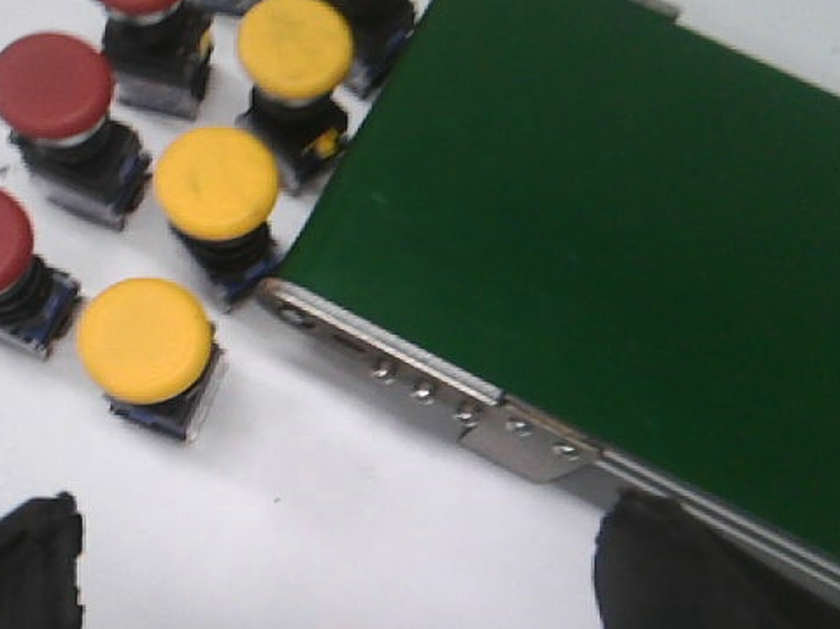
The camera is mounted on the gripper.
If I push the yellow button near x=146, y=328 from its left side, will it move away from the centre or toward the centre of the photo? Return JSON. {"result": "toward the centre"}
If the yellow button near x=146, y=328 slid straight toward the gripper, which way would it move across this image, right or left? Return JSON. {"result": "right"}
